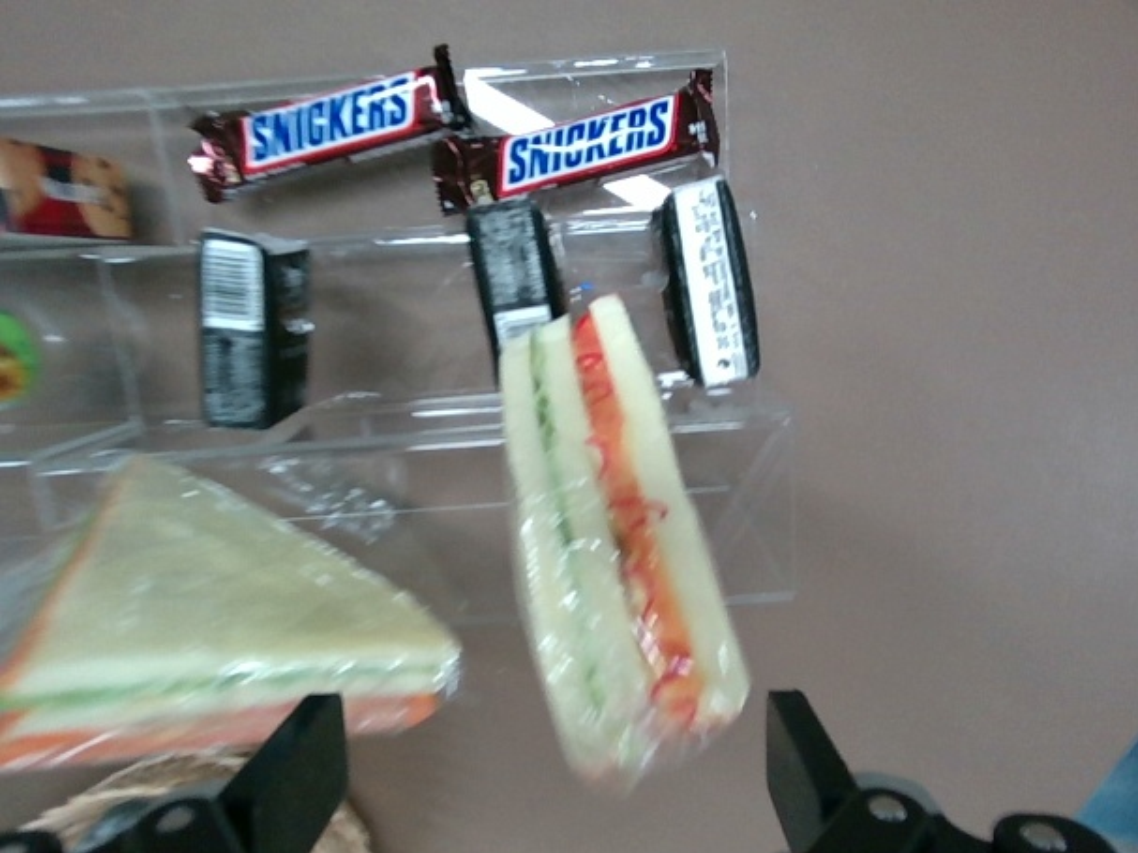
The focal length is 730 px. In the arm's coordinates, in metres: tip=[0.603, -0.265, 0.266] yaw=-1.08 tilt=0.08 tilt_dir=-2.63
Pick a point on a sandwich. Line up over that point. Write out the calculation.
Sandwich: at (610, 544)
Going straight down, the gripper lands at: (573, 612)
Error right in the picture ≈ 0.010 m
Error up in the picture ≈ 0.014 m
Picture right, in the arm's axes = (cos(yaw), sin(yaw)) = (cos(-1.08), sin(-1.08)) = (0.471, -0.882)
Picture up, in the arm's axes = (-sin(yaw), cos(yaw)) = (0.882, 0.471)
Move = error right × picture right + error up × picture up = 0.010 × (0.471, -0.882) + 0.014 × (0.882, 0.471) = (0.017, -0.002) m
New position = tip + move = (0.603, -0.265) + (0.017, -0.002) = (0.620, -0.267) m
Distance to move = √(0.017² + (-0.002)²) = 0.017 m
Lined up already (within 0.02 m)? 0.017 < 0.02, so yes
